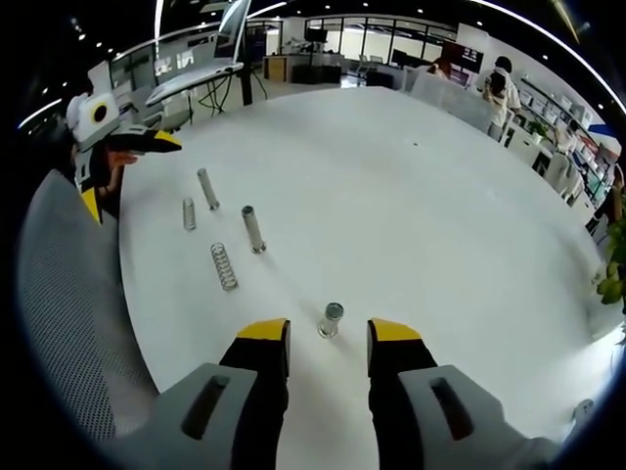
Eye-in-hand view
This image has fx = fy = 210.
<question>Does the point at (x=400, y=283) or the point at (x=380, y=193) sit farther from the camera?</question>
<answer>The point at (x=380, y=193)</answer>
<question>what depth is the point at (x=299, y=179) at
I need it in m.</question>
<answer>0.299 meters</answer>
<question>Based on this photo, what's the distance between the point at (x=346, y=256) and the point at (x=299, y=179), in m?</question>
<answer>0.144 meters</answer>
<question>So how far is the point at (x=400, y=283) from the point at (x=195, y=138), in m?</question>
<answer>0.524 meters</answer>
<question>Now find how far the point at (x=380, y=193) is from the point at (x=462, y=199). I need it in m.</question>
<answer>0.165 meters</answer>
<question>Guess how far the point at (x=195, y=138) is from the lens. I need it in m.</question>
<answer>0.404 meters</answer>
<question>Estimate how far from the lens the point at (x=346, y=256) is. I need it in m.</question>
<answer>0.217 meters</answer>
